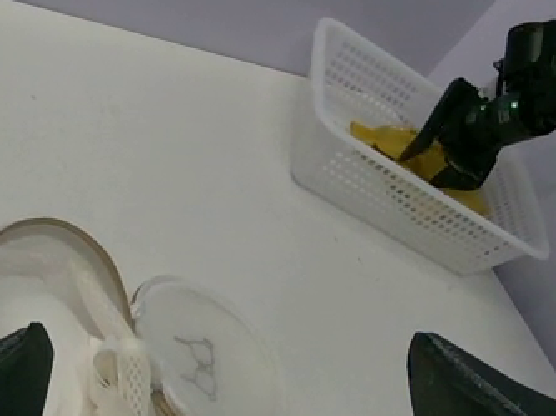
Seen from the camera, the spot at pixel [100, 15] lies at a depth of 0.756 metres.
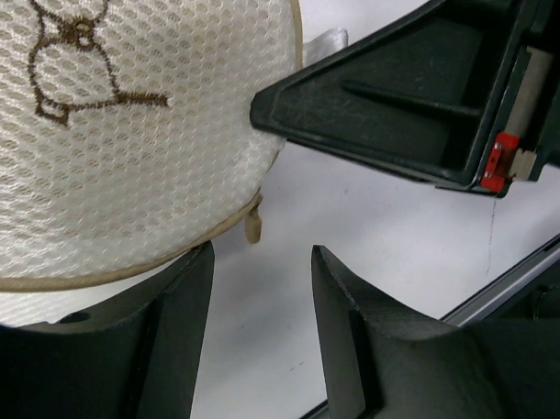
Seen from the camera, the spot at pixel [444, 237] lies at a depth of 0.332 metres.
